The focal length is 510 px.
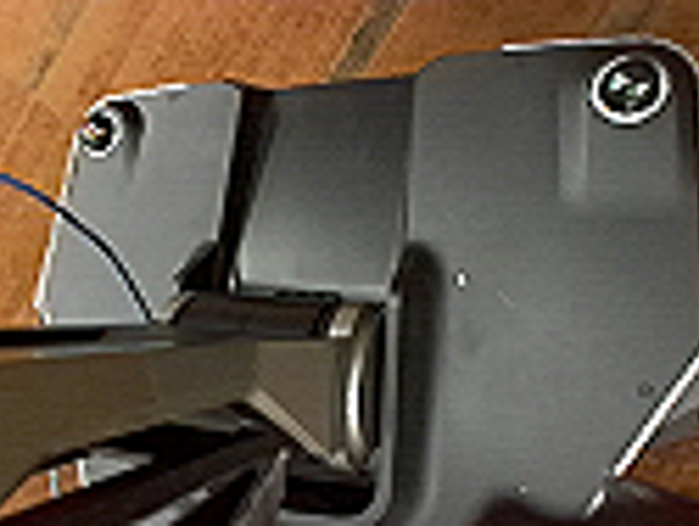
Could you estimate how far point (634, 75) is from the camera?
0.393 metres

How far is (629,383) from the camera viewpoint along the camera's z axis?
36.2cm

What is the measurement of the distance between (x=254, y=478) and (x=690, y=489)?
2.121ft

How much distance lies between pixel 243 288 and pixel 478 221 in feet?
0.829

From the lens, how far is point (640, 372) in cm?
36.2

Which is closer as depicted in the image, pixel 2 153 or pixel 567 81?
pixel 567 81

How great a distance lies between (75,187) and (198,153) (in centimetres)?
16.6

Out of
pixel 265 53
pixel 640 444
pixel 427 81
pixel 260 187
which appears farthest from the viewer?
pixel 265 53

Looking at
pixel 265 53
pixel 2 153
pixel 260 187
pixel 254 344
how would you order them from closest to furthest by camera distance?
pixel 254 344 → pixel 260 187 → pixel 265 53 → pixel 2 153

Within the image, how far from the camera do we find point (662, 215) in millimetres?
377

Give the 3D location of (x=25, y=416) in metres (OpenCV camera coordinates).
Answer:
(-0.101, 0.048, 0.159)

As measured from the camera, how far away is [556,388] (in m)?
0.375

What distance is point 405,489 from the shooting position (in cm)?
38.0

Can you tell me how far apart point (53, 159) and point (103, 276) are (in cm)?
57.6

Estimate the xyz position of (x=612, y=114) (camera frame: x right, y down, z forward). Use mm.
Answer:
(209, -118, 395)

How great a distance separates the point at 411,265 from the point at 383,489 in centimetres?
17.3

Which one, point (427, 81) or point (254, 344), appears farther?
point (427, 81)

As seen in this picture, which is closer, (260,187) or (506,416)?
(506,416)

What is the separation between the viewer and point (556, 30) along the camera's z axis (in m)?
0.678

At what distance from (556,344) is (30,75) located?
1126mm

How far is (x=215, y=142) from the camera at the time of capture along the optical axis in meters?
0.537

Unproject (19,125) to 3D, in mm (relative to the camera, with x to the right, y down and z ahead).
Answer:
(-665, -277, 1036)

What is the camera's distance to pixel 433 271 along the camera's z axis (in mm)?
416
